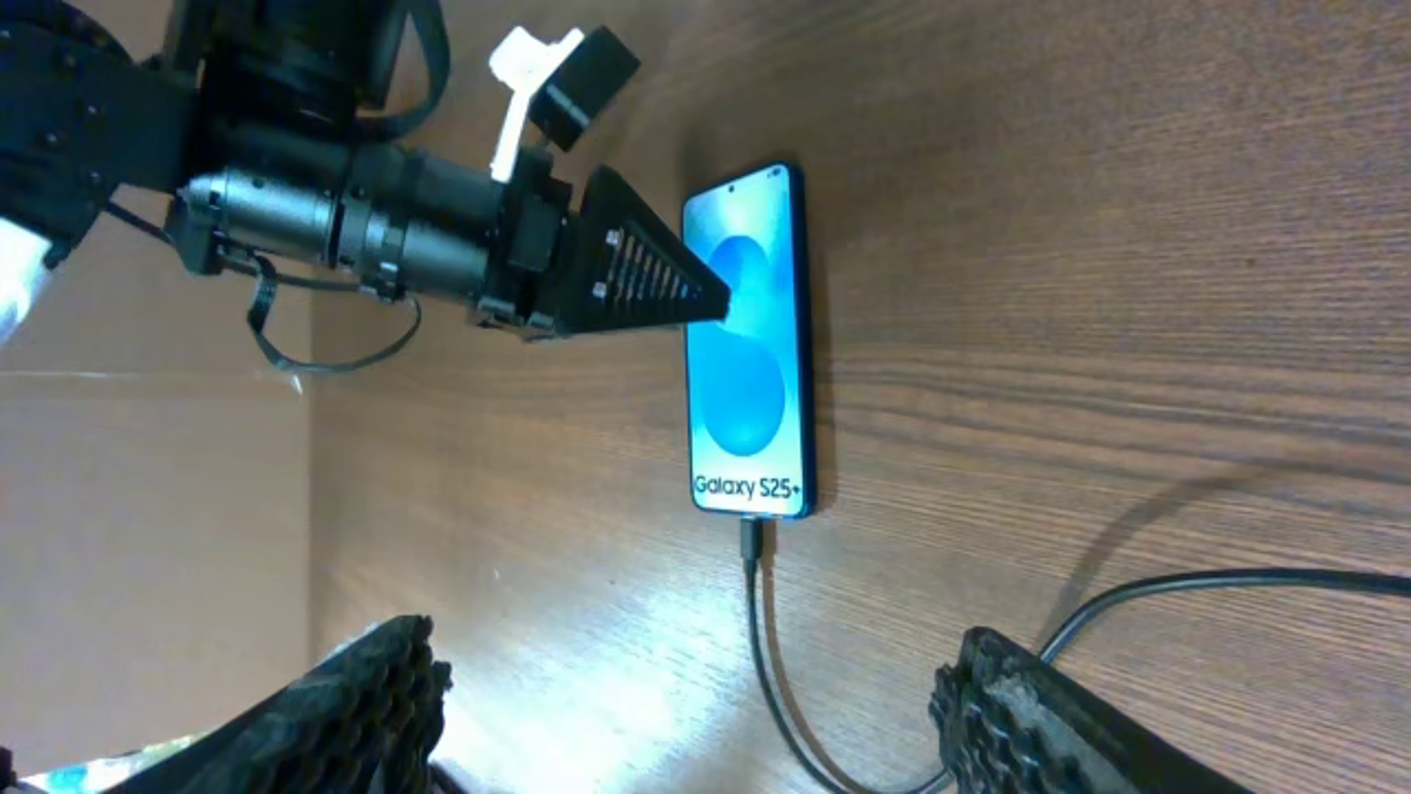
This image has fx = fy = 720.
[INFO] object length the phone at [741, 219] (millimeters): 156
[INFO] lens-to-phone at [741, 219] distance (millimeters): 334
